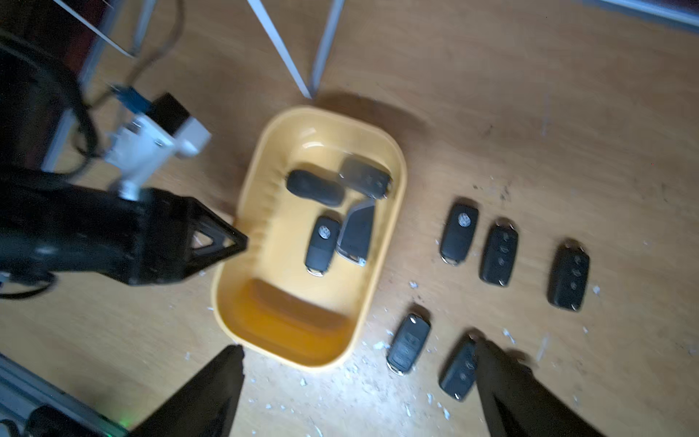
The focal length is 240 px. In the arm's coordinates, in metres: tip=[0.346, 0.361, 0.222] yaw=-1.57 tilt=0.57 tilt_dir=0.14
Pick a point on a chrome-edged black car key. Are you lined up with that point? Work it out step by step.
Chrome-edged black car key: at (459, 228)
Spot straight below the gripper: (368, 287)
Error right in the image ≈ 0.106 m
Error up in the image ≈ 0.058 m
Image right, in the arm's axes = (cos(yaw), sin(yaw)) = (cos(-1.57), sin(-1.57)) = (0.001, -1.000)
Image up, in the arm's axes = (-sin(yaw), cos(yaw)) = (1.000, 0.001)
Move = error right · image right + error up · image up = 0.106 · (0.001, -1.000) + 0.058 · (1.000, 0.001) = (0.058, -0.106) m
Goal = tip + move = (0.346, 0.361) + (0.058, -0.106) = (0.404, 0.255) m
Distance to move = √(0.058² + (-0.106)²) = 0.121 m
Lined up (within 0.02 m)? 0.121 ≥ 0.02, so no
